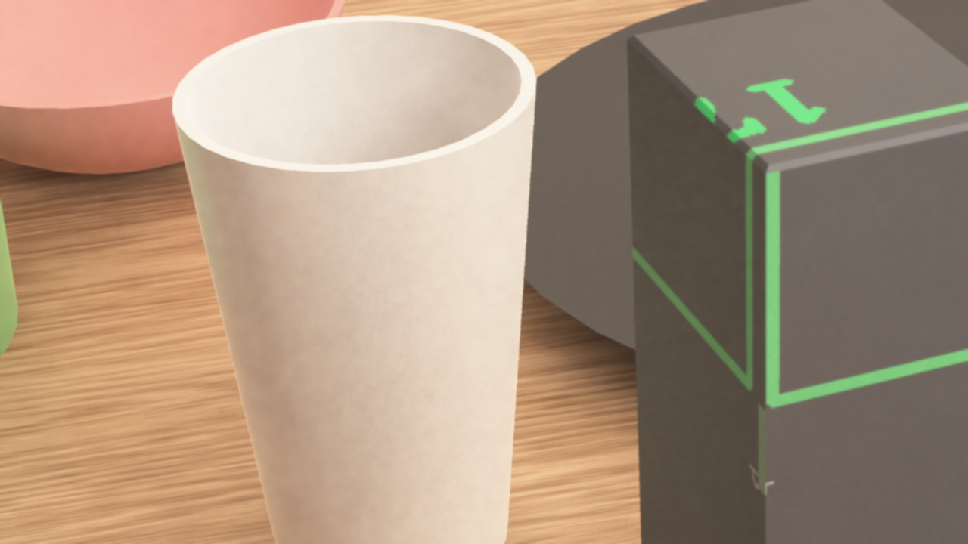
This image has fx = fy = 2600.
how far the cup at [369, 267] from the spot at pixel [122, 511]
Reply in plain English. The cup at [369, 267] and the spot at pixel [122, 511] sit about 12.4cm from each other.
Tell me the distance from the viewpoint to the cup at [369, 267]. Reply in plain English. The image puts the cup at [369, 267] at a depth of 53.3cm.
How far does the camera sit from the spot at pixel [69, 162]? Reply in plain English. In this image, the depth of the spot at pixel [69, 162] is roughly 75.2cm.
distance camera the spot at pixel [508, 418]
Reply in plain English. From the lens, the spot at pixel [508, 418] is about 58.1cm away.
Between the spot at pixel [709, 287] and the spot at pixel [488, 304], what's closest to the camera? Reply in plain English. Comparing how far the spot at pixel [709, 287] and the spot at pixel [488, 304] are from the camera, the nearer is the spot at pixel [709, 287].
what depth is the spot at pixel [122, 511] at
Reply in plain English. The distance from the camera to the spot at pixel [122, 511] is 62.3cm.
Identify the one closer to the camera: the spot at pixel [83, 434] or the spot at pixel [754, 258]. Reply in plain English. Between the spot at pixel [83, 434] and the spot at pixel [754, 258], the one more in the foreground is the spot at pixel [754, 258].
